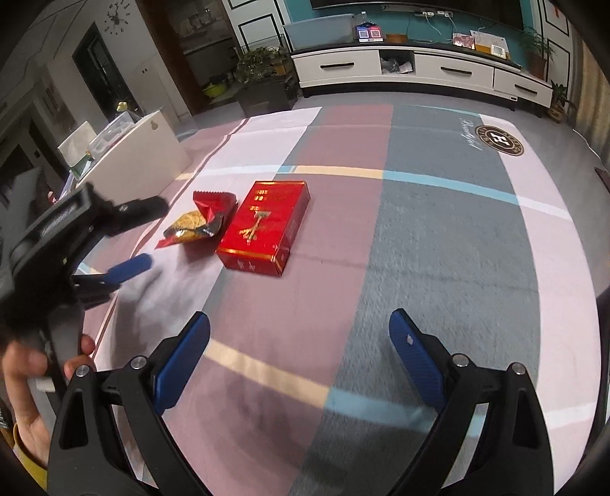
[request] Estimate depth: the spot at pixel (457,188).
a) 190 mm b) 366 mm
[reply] a
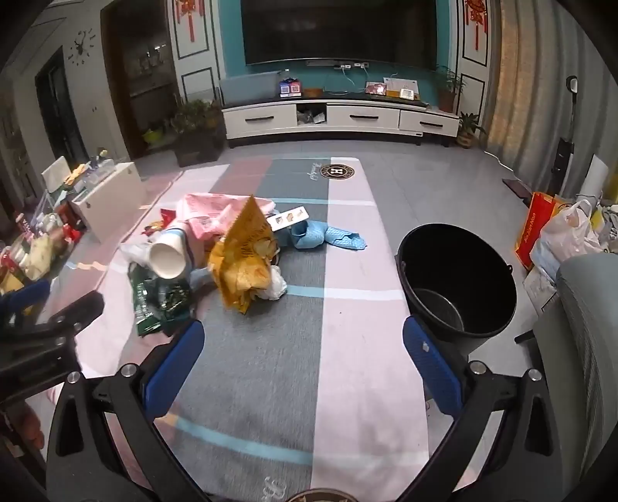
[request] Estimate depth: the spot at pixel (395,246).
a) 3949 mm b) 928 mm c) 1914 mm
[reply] b
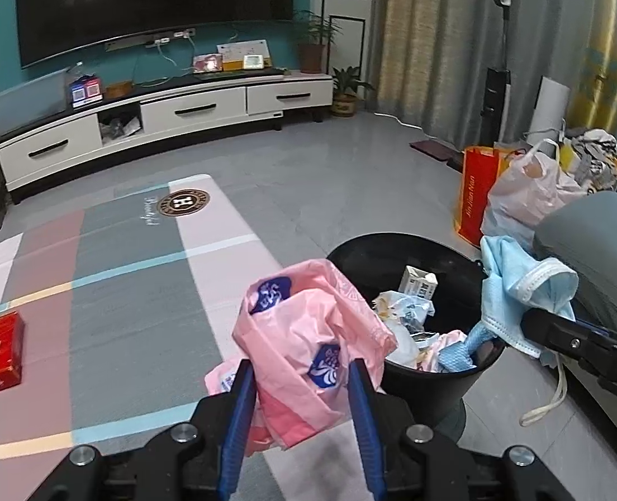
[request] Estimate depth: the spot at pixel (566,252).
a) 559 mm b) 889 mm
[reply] a
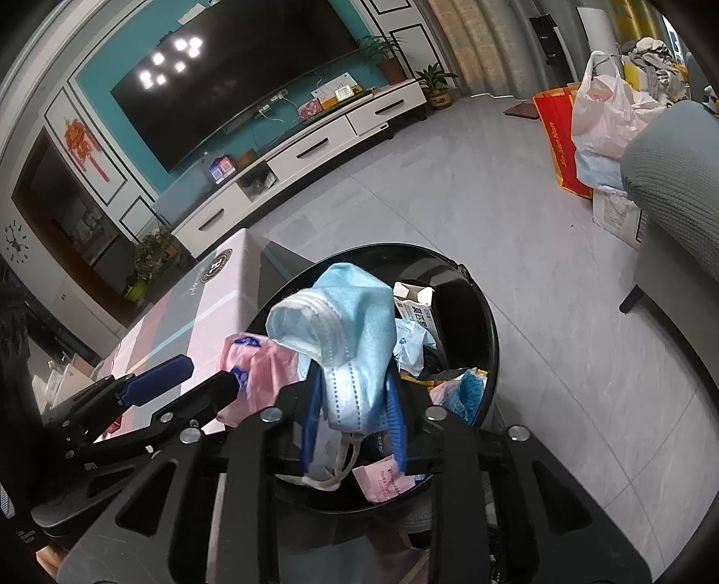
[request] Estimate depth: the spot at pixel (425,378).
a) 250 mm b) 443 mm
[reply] a
